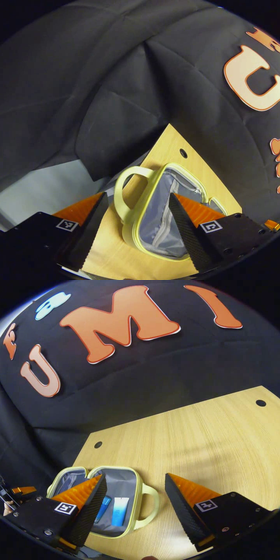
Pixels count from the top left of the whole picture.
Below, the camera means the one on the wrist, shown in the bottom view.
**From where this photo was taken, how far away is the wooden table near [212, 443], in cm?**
Around 36.0 centimetres.

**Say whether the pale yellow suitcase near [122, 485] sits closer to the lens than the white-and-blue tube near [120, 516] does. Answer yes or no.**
no

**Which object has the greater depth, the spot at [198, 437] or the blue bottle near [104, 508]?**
My answer is the spot at [198, 437].

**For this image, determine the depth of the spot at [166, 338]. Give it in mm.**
It's 321 millimetres away.

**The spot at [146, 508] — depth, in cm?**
The spot at [146, 508] sits about 26.5 centimetres away.

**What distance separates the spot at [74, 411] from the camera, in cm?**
The camera is 58.7 centimetres from the spot at [74, 411].

